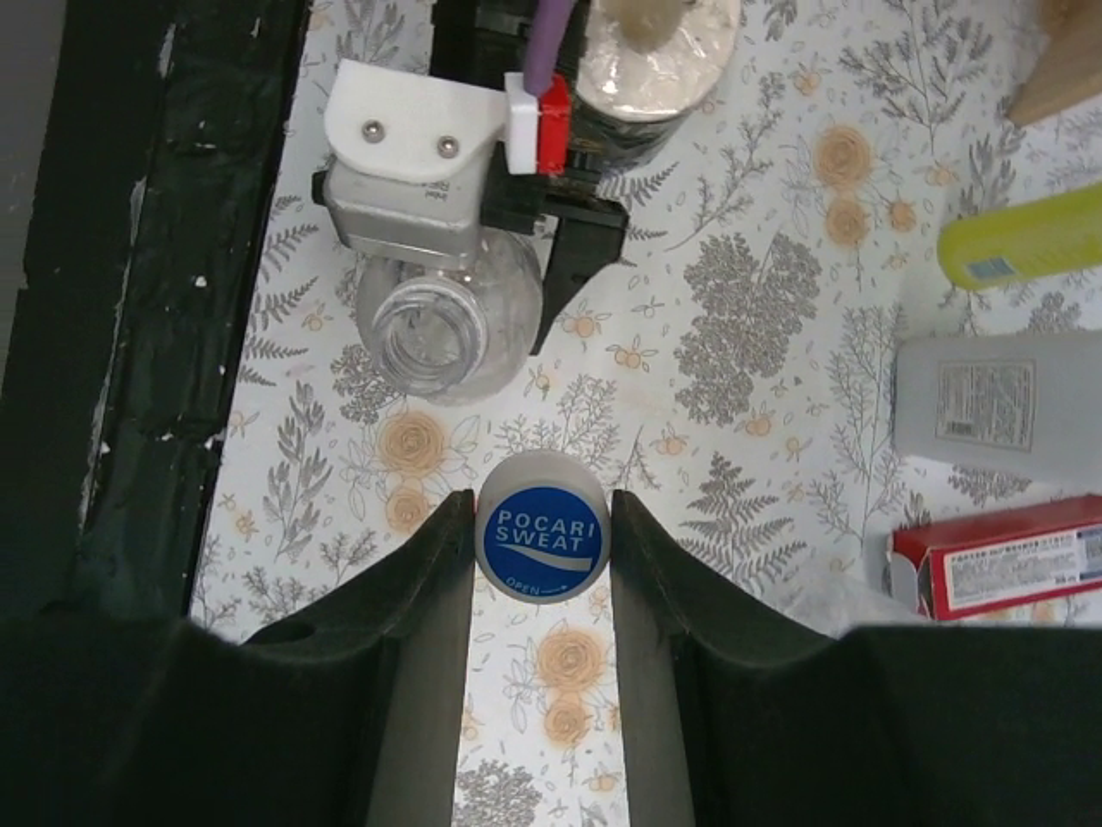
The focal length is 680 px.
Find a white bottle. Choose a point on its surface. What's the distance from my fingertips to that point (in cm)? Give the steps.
Where the fingertips would meet: at (545, 508), depth ≈ 14.9 cm
White bottle: at (996, 404), depth ≈ 35.6 cm
Ahead = object depth - fingertip depth = 35.6 - 14.9 = 20.7 cm
Right of the fingertips ≈ 23.7 cm
Down from the fingertips ≈ -2.8 cm
Total distance = √(ahead² + right² + down²) = √(20.7² + 23.7² + (-2.8)²) = 31.6 cm
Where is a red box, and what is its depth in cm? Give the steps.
Position in the image: (966, 567)
Opposite edges: (990, 514), (1009, 607)
Apparent size = √((1009 - 990)² + (607 - 514)²) = 95 px
Physical size ≈ 6.1 cm
Distance = focal length × physical size / apparent size = 680 × 6.1 / 95 = 43.7 cm
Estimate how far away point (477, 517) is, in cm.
14.1
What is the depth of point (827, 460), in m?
0.443
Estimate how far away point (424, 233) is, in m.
0.179
